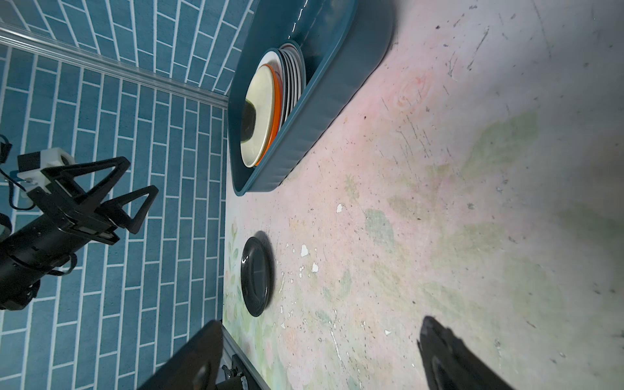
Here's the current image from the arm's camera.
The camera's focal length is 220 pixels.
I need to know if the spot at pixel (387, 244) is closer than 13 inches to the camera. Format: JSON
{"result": true}
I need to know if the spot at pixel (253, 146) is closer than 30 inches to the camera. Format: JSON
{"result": true}
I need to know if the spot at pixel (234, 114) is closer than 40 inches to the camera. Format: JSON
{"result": true}
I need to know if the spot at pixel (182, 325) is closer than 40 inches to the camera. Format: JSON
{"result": true}
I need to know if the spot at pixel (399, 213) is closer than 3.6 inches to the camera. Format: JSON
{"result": false}
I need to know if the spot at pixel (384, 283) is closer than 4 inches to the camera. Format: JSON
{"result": false}
